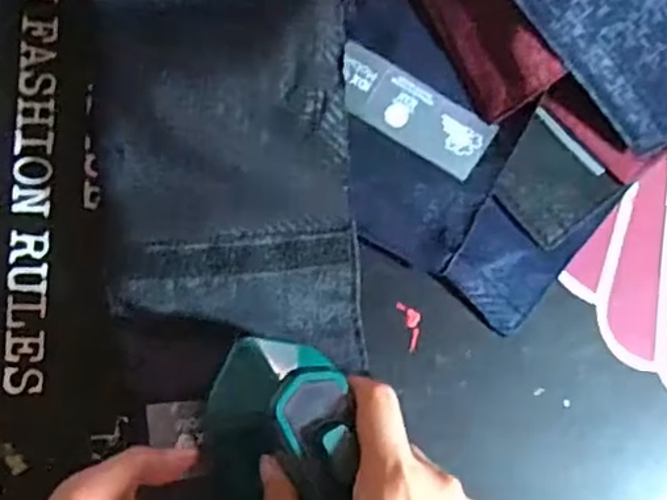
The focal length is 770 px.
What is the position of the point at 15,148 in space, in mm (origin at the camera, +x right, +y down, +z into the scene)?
(-190, -60, 445)

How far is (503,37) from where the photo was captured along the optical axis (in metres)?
0.47

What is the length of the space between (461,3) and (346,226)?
0.15 metres

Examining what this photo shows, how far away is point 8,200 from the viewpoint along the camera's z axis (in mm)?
436

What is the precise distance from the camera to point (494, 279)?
463 millimetres

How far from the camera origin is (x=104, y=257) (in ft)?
1.40

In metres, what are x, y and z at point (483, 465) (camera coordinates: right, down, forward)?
(0.085, 0.125, 0.447)

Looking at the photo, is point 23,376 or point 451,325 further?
point 451,325

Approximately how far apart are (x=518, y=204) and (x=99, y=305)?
9.96 inches

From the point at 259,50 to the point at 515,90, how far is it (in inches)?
5.98

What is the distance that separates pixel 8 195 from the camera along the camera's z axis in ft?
1.43

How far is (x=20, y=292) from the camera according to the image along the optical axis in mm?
427

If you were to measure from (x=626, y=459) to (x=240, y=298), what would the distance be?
0.25 metres

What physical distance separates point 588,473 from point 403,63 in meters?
0.27

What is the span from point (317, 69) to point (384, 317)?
0.484 ft

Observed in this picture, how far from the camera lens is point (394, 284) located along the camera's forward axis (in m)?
0.46

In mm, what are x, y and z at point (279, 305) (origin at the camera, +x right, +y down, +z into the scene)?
(-32, 33, 437)

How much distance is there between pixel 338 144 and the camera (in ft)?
1.46

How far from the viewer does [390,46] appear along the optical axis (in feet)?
1.59
